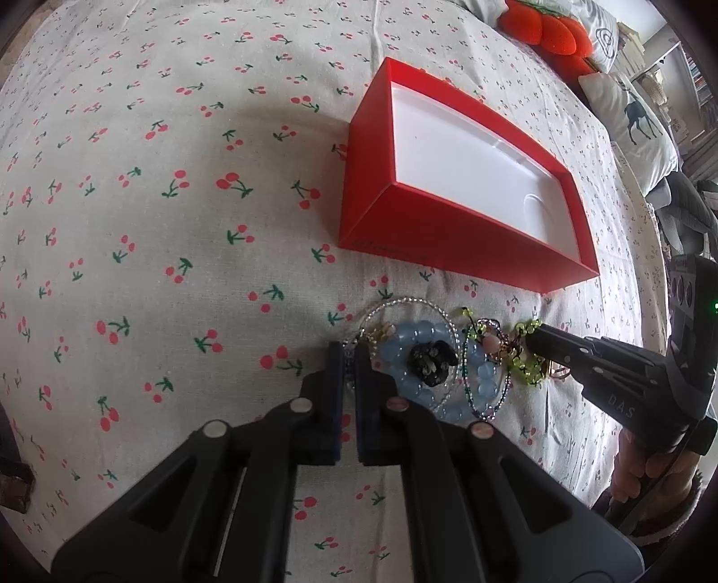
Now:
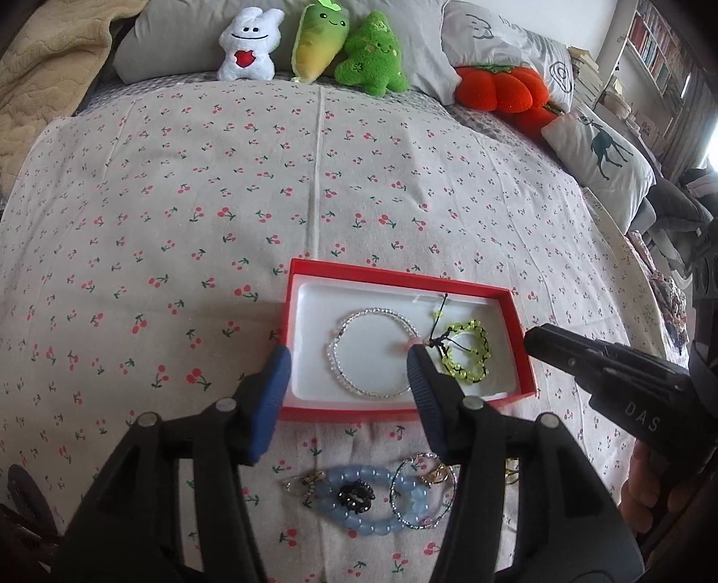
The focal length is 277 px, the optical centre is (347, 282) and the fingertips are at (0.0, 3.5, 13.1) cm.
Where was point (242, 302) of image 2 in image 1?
[301, 109]
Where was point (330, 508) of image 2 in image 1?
[400, 379]
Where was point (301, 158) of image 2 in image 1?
[358, 17]
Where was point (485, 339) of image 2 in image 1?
[548, 211]
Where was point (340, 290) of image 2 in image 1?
[427, 108]
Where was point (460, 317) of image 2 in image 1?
[529, 181]
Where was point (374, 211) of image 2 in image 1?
[437, 72]
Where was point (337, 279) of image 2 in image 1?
[425, 94]
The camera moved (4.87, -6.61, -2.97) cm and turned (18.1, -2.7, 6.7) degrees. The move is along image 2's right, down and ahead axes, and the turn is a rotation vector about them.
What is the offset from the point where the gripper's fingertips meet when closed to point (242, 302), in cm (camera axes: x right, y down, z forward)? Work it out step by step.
In image 1: (301, 109)
Lens distortion: too large to triangulate
Depth by eye ≈ 19.8 cm
Right of the camera ≈ -7.8 cm
Down from the camera ≈ 1.4 cm
From the fingertips = (right, down, depth) − fingertips = (-7.8, 1.4, 19.8) − (0.0, 3.5, 13.1) = (-7.8, -2.1, 6.7) cm
Would the fingertips close on that exact spot? no
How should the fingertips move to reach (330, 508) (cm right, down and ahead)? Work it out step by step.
In image 1: (400, 379)
Lens distortion: too large to triangulate
Depth by eye ≈ 13.5 cm
Right of the camera ≈ -1.1 cm
Down from the camera ≈ 14.7 cm
From the fingertips = (right, down, depth) − fingertips = (-1.1, 14.7, 13.5) − (0.0, 3.5, 13.1) = (-1.1, 11.2, 0.4) cm
Would the fingertips close on that exact spot? no
